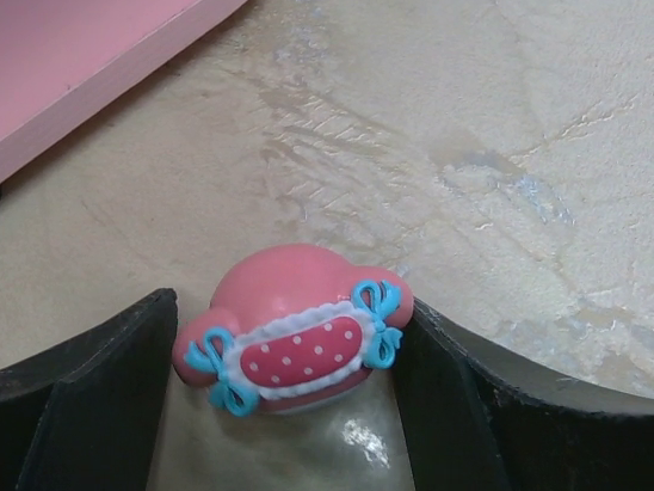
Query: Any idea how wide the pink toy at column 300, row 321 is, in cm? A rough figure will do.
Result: approx. 4 cm
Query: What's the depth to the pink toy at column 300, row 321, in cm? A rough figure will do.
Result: approx. 10 cm
